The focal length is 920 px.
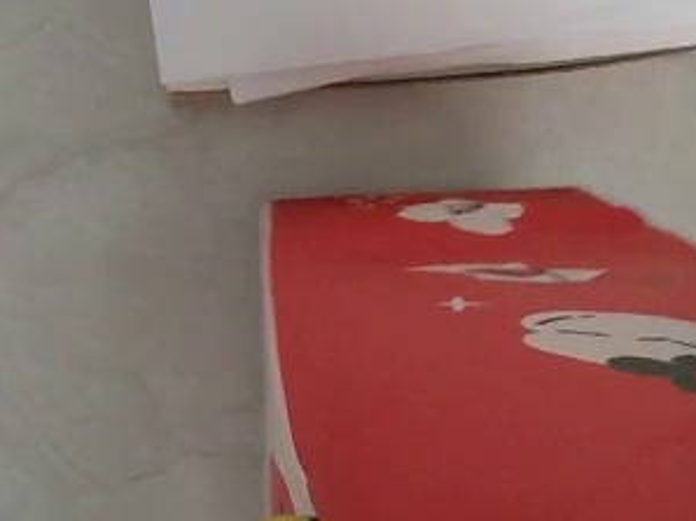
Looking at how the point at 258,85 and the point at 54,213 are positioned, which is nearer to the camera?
the point at 258,85

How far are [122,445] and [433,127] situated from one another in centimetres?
16.7

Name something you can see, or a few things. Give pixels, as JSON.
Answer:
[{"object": "red paper bag", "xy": [638, 459]}]

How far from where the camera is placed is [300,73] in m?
0.278

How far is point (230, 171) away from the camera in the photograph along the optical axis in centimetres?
33.9

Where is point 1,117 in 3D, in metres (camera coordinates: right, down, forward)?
(-0.124, -0.051, 0.321)

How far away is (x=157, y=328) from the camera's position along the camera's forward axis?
1.112ft

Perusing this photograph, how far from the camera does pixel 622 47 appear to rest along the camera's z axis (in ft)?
0.988

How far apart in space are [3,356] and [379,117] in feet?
0.538

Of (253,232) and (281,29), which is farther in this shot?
(253,232)

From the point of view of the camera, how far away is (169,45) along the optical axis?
0.881ft

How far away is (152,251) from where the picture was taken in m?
0.336

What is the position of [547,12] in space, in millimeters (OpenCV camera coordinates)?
(63, -79, 291)

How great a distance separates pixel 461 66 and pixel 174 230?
0.120 meters

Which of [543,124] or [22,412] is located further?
[543,124]

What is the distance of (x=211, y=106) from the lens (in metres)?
0.334

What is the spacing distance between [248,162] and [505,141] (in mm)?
100

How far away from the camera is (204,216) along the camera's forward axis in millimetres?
338
